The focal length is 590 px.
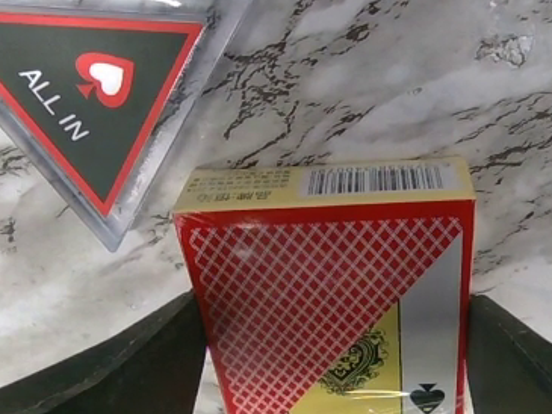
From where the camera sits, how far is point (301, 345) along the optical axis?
0.14m

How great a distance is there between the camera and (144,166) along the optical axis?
0.461ft

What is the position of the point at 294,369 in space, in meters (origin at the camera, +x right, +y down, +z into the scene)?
(0.005, 0.041, 0.149)

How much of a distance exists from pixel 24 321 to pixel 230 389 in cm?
6.8

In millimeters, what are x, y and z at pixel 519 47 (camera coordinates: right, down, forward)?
(52, -34, 122)

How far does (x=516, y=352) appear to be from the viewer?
0.10 m

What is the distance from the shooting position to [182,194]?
0.14 metres

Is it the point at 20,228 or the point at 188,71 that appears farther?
the point at 20,228

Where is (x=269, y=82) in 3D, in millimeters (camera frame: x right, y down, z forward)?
(-1, -28, 134)

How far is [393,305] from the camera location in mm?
134

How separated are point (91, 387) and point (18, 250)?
0.09 m

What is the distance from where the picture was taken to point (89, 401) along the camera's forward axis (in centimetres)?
9.0

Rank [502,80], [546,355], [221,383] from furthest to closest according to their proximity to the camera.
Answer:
[221,383] → [502,80] → [546,355]

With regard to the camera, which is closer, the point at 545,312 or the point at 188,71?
the point at 188,71

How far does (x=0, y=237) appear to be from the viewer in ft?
0.55

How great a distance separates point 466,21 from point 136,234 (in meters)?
0.10

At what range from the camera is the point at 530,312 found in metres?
0.16

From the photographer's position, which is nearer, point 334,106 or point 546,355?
point 546,355

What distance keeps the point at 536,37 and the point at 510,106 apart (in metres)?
0.02

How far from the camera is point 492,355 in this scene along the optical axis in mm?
116

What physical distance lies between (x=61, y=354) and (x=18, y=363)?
0.050ft

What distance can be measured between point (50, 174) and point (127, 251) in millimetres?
29

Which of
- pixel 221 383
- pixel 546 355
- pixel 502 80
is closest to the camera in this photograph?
pixel 546 355
